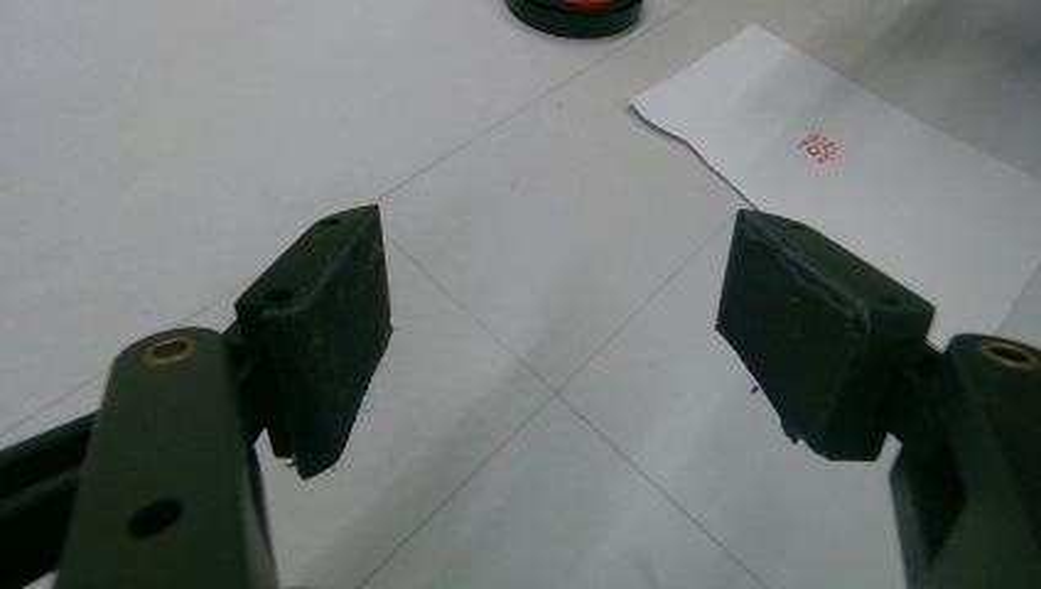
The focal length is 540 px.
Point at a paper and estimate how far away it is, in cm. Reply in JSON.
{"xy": [835, 163], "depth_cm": 21.1}
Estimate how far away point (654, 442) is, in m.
0.15
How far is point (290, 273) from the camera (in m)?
0.08
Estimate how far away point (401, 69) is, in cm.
22.5
